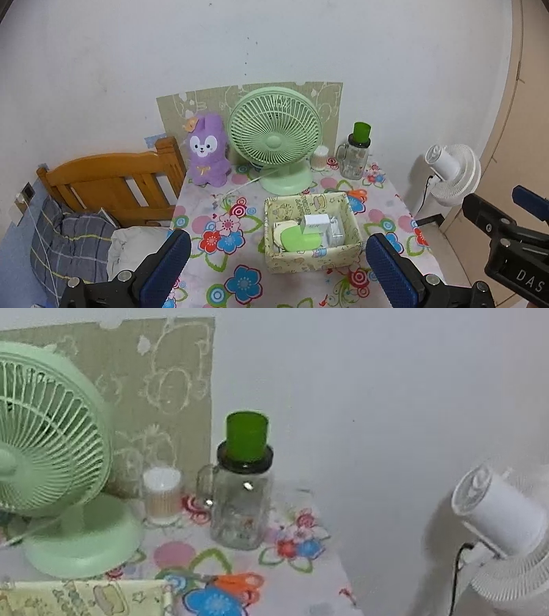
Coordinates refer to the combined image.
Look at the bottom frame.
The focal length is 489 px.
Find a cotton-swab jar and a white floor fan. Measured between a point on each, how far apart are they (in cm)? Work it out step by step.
Cotton-swab jar: at (161, 494), depth ≈ 67.7 cm
White floor fan: at (527, 536), depth ≈ 66.9 cm
Gap in the image plane ≈ 58.8 cm
Depth gap = 67.7 - 66.9 = 0.8 cm
Total distance = √(gap in the image plane² + depth gap²) = √(58.8² + 0.8²) = 58.8 cm
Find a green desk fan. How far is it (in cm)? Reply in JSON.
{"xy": [21, 441], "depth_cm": 44.5}
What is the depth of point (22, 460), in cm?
45.9
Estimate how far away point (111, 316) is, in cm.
59.8
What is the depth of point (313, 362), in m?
0.672
